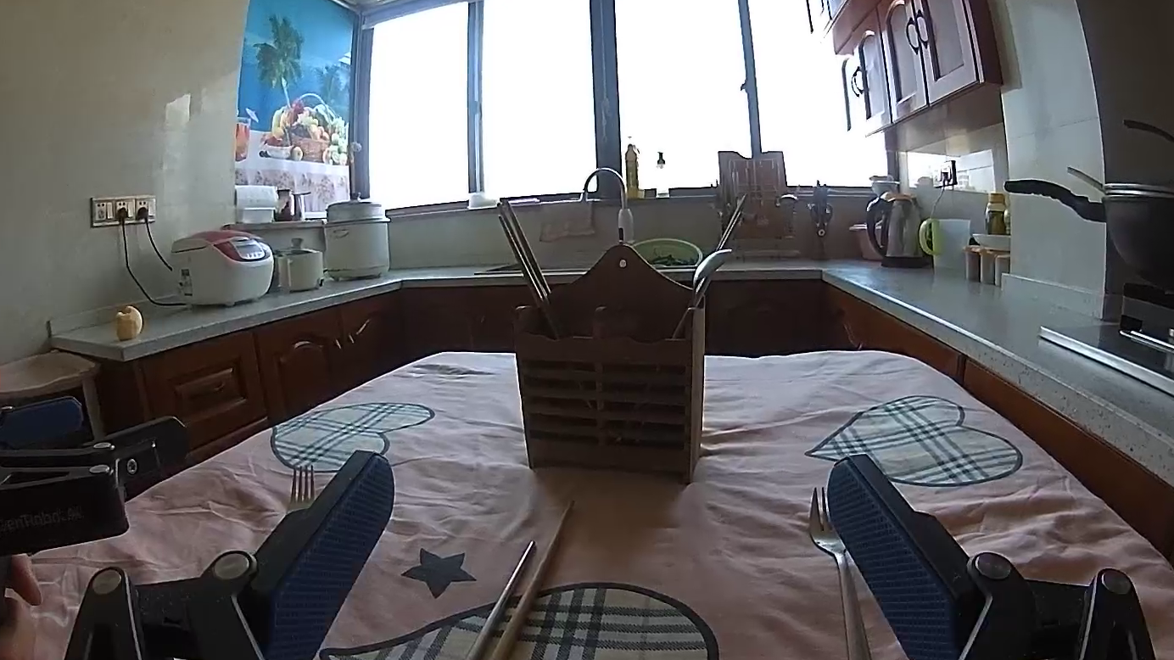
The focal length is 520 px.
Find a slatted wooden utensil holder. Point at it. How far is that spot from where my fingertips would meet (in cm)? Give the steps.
Where the fingertips would meet: pixel (611, 446), depth ≈ 12.9 cm
Slatted wooden utensil holder: pixel (610, 409), depth ≈ 38.9 cm
Ahead = object depth − fingertip depth = 38.9 − 12.9 = 26.0 cm
Right of the fingertips ≈ 0.1 cm
Down from the fingertips ≈ 4.4 cm
Total distance = √(ahead² + right² + down²) = √(26.0² + 0.1² + 4.4²) = 26.4 cm
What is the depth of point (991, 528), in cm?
23.7
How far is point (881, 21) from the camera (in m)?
1.279
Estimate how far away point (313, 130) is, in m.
2.019
